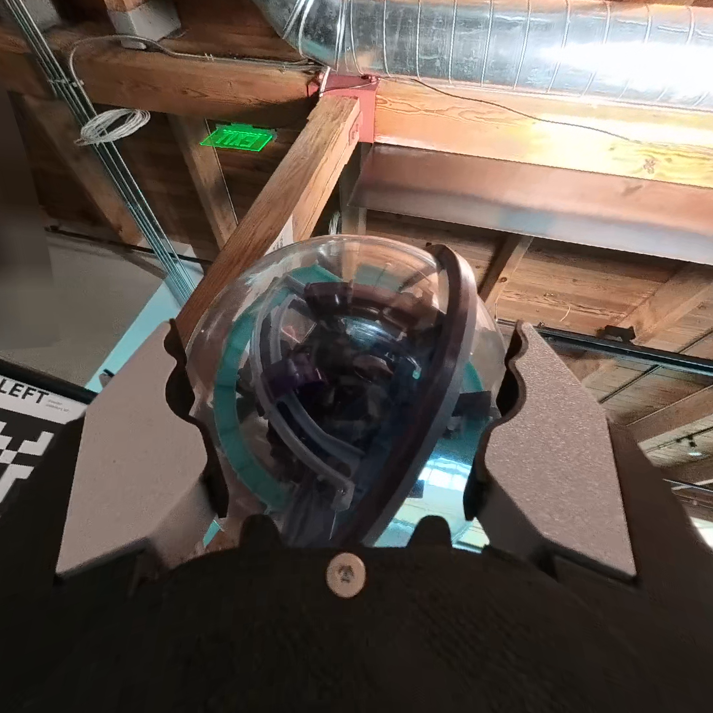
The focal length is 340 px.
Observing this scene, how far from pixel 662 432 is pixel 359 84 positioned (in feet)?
15.64

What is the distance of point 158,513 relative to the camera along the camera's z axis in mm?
61

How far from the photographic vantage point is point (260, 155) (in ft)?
8.34

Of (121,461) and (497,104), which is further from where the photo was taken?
(497,104)

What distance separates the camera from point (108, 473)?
67 mm

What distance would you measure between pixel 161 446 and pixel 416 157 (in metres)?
1.94

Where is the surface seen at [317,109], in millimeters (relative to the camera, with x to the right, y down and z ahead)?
(-189, -1147, 1495)

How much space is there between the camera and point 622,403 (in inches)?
166.33

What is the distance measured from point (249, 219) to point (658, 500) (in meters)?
1.21

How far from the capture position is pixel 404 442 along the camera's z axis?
95mm

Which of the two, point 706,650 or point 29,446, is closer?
point 706,650

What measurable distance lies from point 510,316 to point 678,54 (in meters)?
2.45

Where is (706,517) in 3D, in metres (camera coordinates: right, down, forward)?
(4.969, 2.266, 5.192)

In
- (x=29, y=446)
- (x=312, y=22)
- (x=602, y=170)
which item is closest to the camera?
(x=29, y=446)

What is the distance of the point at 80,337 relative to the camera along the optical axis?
9.800 feet

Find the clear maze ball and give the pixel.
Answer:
(335, 390)

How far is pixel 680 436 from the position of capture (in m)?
4.50

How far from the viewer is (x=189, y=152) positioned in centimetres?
233.8
